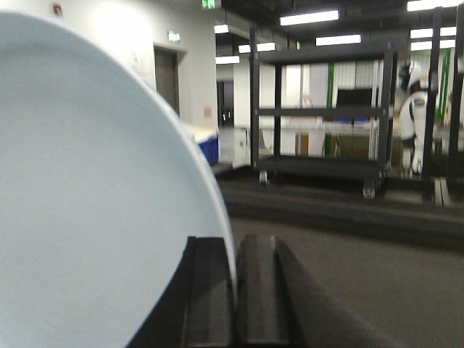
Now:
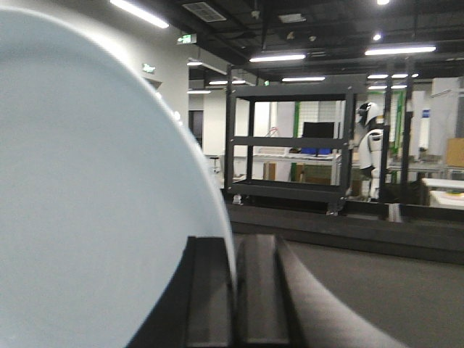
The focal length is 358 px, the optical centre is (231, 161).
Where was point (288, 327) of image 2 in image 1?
on the gripper
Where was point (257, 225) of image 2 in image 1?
[282, 210]
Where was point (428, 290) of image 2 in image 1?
out of view
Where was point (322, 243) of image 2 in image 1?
[355, 232]
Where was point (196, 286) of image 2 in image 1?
on the gripper
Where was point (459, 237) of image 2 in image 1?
out of view
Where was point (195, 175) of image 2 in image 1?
moved
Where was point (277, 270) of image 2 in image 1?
on the gripper
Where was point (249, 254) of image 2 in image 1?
on the gripper
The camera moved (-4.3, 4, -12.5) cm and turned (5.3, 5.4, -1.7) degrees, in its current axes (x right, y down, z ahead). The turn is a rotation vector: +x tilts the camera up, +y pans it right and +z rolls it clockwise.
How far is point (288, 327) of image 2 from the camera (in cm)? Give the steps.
Same point in image 1: it moves with the camera, so can't triangulate
Estimated depth ≈ 7.5 cm
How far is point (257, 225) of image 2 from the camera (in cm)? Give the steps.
Same point in image 1: (282, 210)
Lens distortion: small
Without the rotation = (282, 210) rotated by (-5.3, -5.4, 1.7) degrees = (247, 245)
Disparity in y = 245 - 225 = 20 px
Pixels from centre = 245 - 161 = 84 px
Depth = (focal length * move down - pixels from centre * move ahead) / disparity = (358 * 4 - 84 * (-12.5)) / 20 = (1432 - (-1050)) / 20 = 2482 / 20 = 124.1 cm
